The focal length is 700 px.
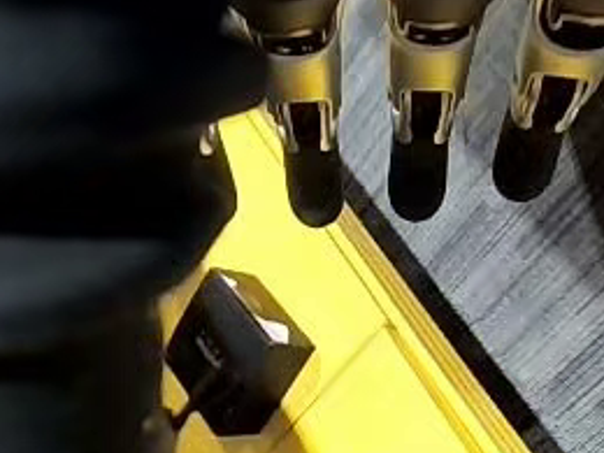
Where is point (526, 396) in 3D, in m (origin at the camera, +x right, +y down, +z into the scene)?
(0.213, 0.161, 0.635)

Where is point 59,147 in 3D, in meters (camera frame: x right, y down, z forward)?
(-0.017, -0.005, 0.052)

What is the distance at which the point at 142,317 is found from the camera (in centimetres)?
6.6

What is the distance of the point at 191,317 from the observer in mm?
577

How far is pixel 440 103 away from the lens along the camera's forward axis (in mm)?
159

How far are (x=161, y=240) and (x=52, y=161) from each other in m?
0.012

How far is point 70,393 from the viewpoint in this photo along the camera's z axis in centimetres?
6.3

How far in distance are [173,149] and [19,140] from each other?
1.3 cm

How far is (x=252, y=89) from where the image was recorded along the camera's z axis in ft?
0.214

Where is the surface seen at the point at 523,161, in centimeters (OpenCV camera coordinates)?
(5.0, -1.5, 15.8)

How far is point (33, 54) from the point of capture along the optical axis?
0.049 metres

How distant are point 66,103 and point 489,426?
458 millimetres

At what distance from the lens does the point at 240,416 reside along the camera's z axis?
55.9cm

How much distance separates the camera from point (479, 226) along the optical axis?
69.7cm

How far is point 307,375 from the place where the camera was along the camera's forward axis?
0.544 m
